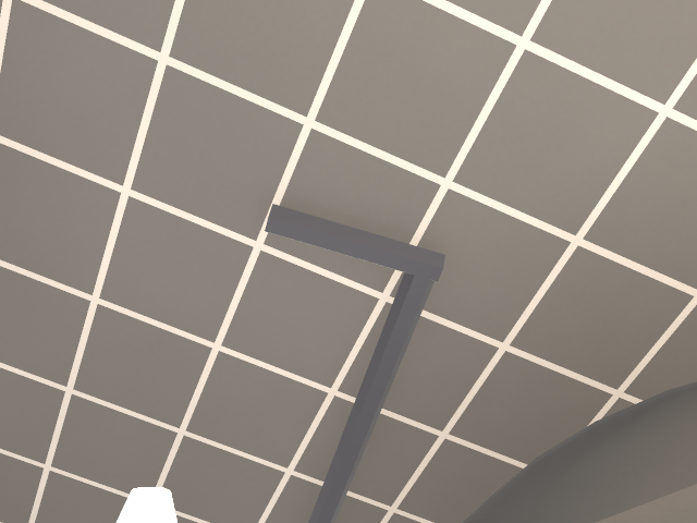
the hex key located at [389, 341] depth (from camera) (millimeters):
127
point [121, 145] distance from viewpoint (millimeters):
118
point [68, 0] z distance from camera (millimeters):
107
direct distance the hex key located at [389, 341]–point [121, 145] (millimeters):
60
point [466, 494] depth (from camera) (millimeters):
152
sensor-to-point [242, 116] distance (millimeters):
114
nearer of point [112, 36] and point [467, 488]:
point [112, 36]
